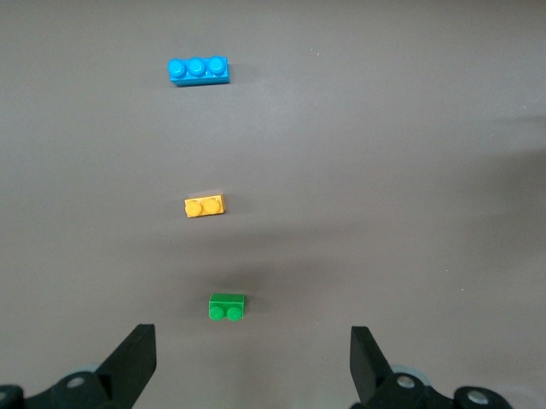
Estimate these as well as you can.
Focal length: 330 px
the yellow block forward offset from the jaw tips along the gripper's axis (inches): 15.8
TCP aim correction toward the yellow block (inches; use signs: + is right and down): -4.0, -1.3
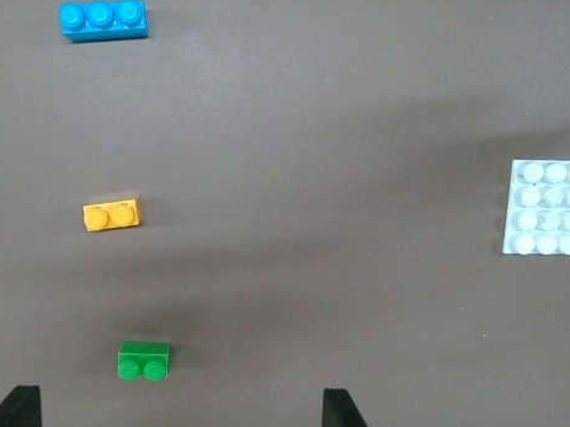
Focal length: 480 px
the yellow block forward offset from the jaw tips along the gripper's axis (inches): 15.8
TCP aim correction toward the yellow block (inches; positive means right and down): -3.9, -1.3
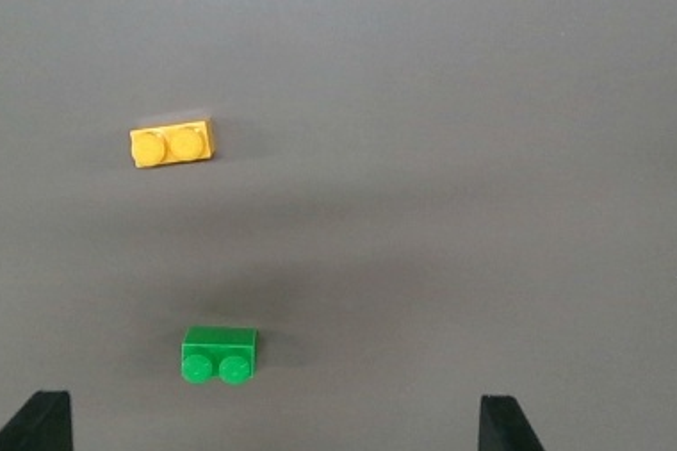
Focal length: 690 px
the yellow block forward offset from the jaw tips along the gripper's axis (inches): 15.8
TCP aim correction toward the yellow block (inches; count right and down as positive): -4.0, -1.3
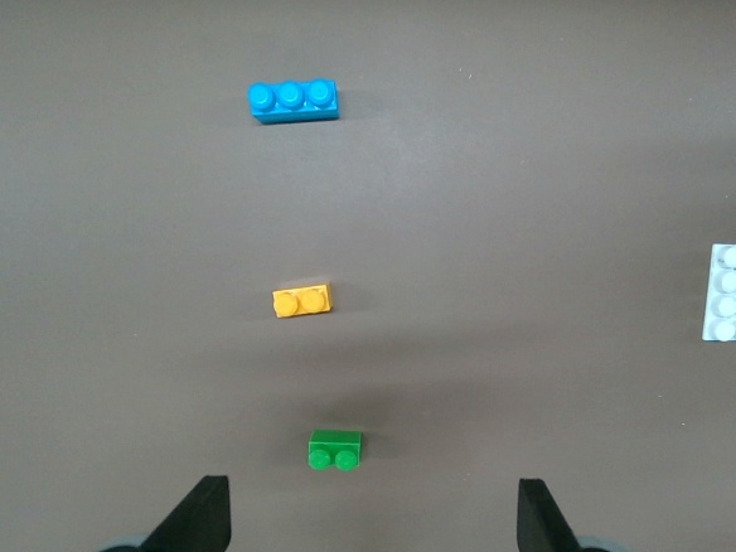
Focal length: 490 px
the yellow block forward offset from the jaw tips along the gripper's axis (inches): 15.8
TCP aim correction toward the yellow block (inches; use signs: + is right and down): -3.9, -1.3
